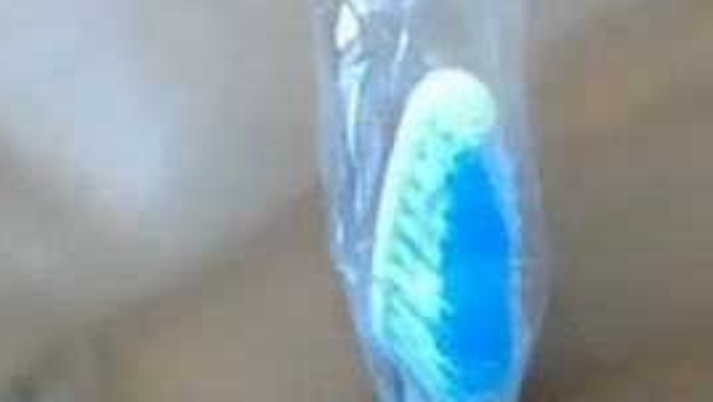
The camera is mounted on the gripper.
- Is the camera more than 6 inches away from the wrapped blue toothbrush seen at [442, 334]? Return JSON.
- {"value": false}
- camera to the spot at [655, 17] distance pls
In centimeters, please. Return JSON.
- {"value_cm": 7.9}
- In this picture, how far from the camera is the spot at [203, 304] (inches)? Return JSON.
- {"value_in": 4.1}
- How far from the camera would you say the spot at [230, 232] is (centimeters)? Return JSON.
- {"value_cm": 10.0}
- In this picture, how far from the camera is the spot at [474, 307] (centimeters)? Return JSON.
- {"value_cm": 8.7}
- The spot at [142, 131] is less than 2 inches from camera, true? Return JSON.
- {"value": false}
